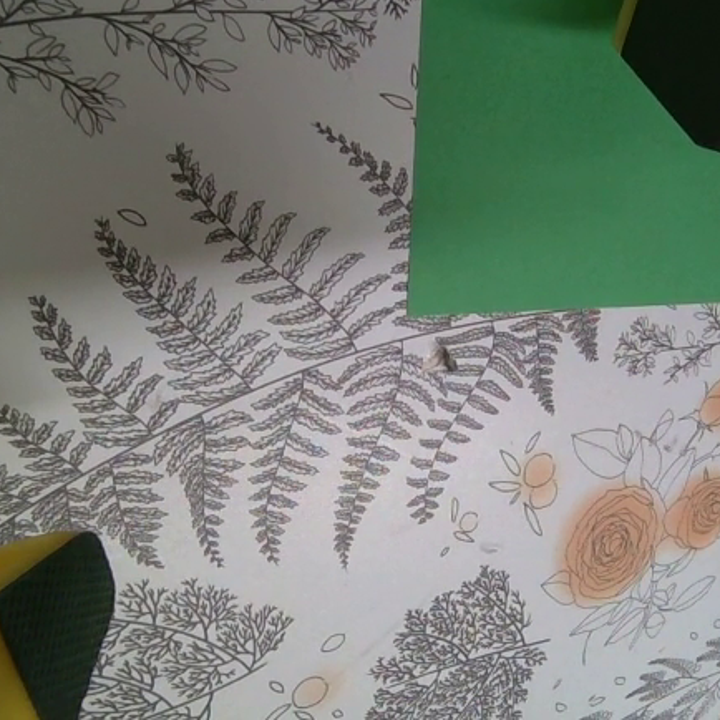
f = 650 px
Input: Sideways distance, fingertips to the bright-green square paper sheet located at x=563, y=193?
[a] right: 1.5 in
[b] left: 1.5 in
Output: a
Input: How far forward until the jaws are level with the bright-green square paper sheet?
[a] 5.3 in
[b] 7.8 in
[c] 11.4 in
[d] 3.7 in
Output: d
